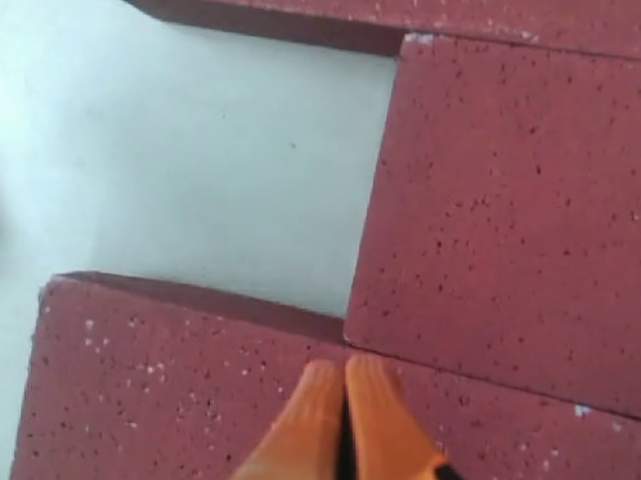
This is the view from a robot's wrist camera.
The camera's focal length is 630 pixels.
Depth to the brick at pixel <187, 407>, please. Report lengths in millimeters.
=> about 252 millimeters
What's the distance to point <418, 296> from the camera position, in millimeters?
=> about 228 millimeters
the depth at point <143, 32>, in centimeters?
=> about 30.5 centimeters
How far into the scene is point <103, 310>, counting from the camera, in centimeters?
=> about 25.9 centimeters
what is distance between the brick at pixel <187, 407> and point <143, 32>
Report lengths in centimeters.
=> about 17.4 centimeters
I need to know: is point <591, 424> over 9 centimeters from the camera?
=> yes
